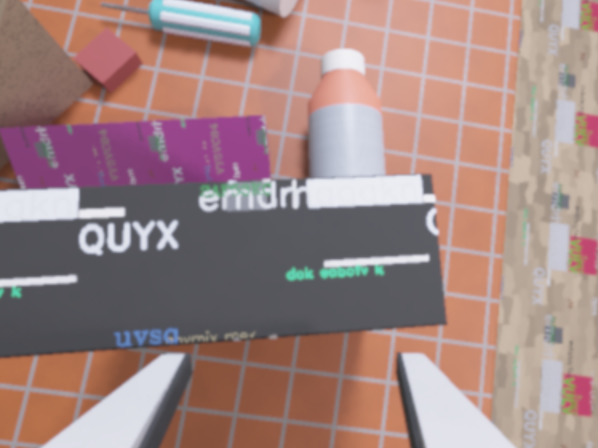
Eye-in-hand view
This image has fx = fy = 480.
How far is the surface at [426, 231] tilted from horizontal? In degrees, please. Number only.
0
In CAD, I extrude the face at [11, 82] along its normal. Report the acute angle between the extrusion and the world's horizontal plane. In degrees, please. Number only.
0
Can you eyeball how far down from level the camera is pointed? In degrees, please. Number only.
79
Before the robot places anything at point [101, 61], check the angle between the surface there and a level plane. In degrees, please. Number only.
0
